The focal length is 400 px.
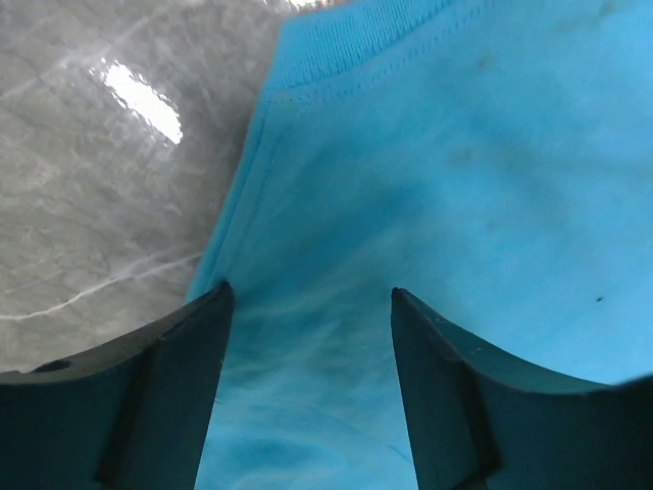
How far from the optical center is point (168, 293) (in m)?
0.15

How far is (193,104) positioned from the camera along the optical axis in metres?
0.12

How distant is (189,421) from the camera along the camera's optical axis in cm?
10.7

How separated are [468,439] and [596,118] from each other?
0.396ft

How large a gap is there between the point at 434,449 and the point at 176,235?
0.10 meters

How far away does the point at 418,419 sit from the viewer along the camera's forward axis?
105 mm

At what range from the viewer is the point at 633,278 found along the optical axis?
165 mm

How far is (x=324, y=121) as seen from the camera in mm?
126

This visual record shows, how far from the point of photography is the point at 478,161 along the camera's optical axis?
0.447ft

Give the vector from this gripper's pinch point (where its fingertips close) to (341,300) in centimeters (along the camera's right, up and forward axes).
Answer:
(1.2, -0.3, 0.8)

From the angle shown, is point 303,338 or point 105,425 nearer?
point 105,425

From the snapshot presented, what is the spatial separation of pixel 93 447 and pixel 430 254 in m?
0.12

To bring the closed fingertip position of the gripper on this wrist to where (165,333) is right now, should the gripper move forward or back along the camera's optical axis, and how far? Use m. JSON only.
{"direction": "back", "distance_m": 0.053}

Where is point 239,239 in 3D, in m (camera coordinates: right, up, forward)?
(-0.030, 0.003, 0.141)

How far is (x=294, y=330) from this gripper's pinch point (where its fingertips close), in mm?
21

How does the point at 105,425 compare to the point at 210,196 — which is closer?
the point at 105,425

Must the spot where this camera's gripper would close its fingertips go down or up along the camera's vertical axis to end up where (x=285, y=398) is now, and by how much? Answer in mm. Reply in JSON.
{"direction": "down", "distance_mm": 49}

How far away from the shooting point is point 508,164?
0.14 m

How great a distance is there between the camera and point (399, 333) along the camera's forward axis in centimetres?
13.3

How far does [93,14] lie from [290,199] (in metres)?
0.08

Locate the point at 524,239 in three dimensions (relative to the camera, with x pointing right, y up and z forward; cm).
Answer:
(7.6, 0.3, 15.1)

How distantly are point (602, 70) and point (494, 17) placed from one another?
4.2cm

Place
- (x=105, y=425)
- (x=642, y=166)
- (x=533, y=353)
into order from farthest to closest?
(x=533, y=353) > (x=642, y=166) > (x=105, y=425)

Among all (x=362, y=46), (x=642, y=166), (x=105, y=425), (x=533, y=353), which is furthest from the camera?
(x=533, y=353)

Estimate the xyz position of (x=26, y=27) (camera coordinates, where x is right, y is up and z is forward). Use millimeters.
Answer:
(-83, 61, 110)

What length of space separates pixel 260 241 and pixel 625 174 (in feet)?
0.44

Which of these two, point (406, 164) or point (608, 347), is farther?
point (608, 347)
